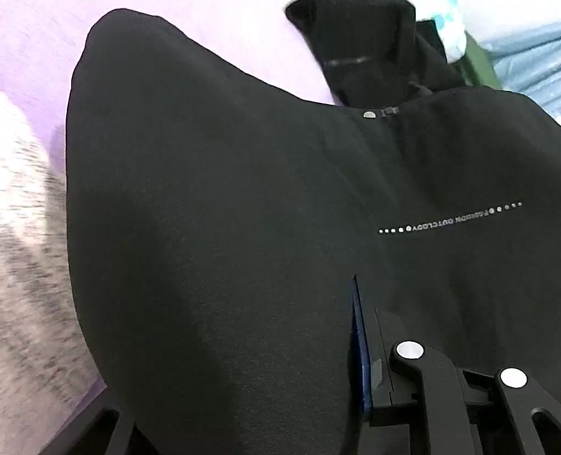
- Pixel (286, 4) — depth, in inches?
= 22.6
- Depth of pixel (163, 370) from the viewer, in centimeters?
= 7.1
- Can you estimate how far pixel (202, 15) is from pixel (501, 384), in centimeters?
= 53.8
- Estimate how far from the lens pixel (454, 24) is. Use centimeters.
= 81.7
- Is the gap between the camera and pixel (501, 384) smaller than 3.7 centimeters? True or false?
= False.
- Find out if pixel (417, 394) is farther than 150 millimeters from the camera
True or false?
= False.
